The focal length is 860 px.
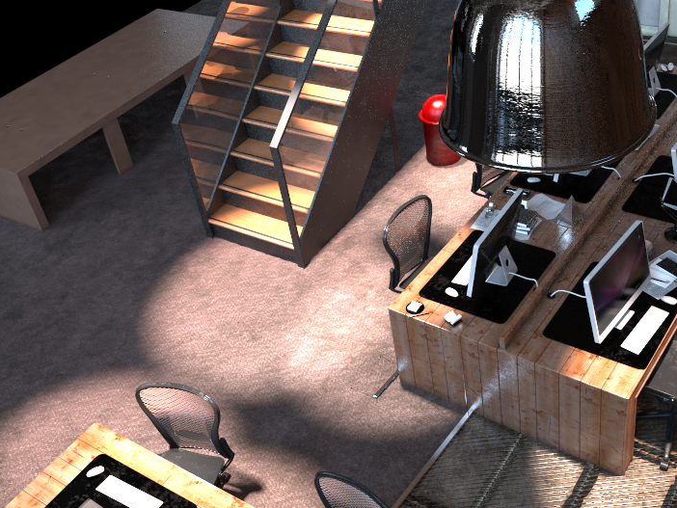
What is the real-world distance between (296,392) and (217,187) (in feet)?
8.26

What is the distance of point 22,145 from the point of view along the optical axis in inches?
349

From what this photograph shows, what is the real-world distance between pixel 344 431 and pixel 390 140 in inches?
157

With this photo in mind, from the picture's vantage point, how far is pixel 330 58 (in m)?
7.27

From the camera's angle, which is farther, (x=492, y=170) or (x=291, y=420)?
(x=492, y=170)

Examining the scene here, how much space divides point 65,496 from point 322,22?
4140mm

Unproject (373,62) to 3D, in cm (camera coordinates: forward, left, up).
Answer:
(781, -32, 177)

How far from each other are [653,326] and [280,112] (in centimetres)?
421

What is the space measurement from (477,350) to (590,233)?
1.38 m

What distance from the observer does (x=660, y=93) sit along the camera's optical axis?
7.71 m

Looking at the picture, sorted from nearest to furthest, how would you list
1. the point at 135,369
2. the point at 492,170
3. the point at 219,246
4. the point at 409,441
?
the point at 409,441 < the point at 135,369 < the point at 492,170 < the point at 219,246

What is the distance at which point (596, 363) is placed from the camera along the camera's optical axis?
5324mm

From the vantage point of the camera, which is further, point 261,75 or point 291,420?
point 261,75

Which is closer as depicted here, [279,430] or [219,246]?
[279,430]

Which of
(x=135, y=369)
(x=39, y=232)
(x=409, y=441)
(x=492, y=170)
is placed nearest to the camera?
(x=409, y=441)

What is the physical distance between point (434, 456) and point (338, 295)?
1908 mm

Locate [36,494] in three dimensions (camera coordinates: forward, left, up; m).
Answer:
(5.24, 1.81, -1.44)

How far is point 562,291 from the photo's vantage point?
5.88 m

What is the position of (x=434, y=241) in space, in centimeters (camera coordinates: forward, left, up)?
(772, -87, 11)

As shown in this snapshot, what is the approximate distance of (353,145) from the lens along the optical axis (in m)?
7.89

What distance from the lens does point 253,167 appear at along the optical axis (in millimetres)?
8198

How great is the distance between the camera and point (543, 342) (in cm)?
553

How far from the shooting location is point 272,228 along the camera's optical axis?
7911mm
